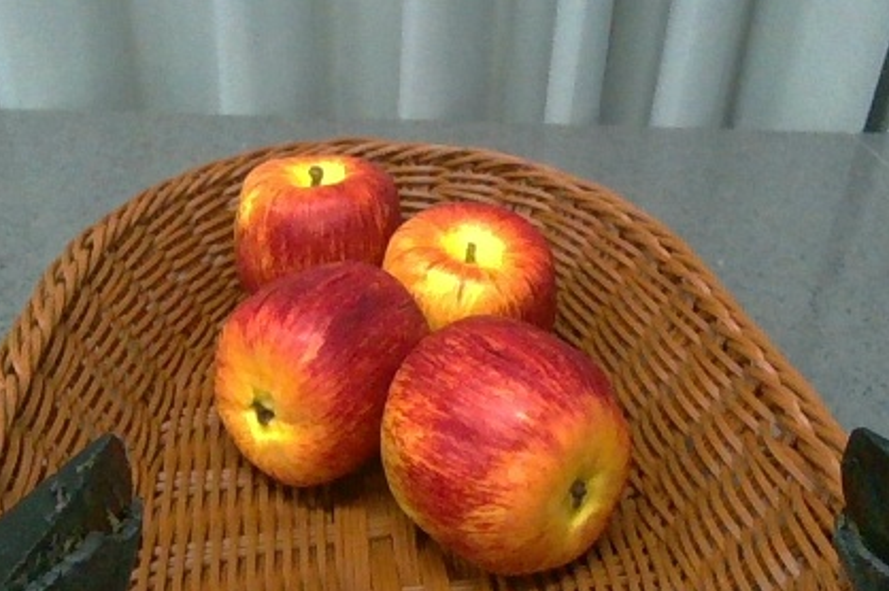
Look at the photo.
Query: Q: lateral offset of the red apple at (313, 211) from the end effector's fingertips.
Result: The side-to-side move that centers the gripper on the red apple at (313, 211) is 3.9 cm to the left.
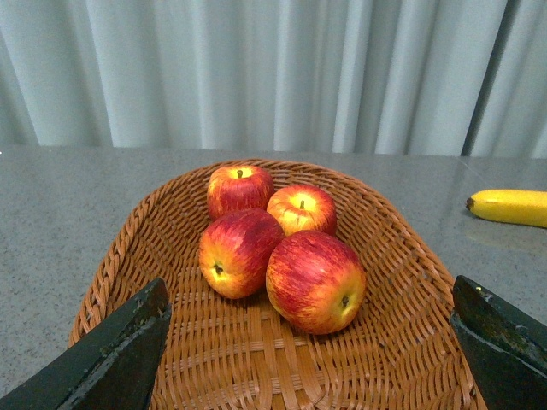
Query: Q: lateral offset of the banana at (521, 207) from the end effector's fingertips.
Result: The side-to-side move that centers the gripper on the banana at (521, 207) is 29.1 cm to the right.
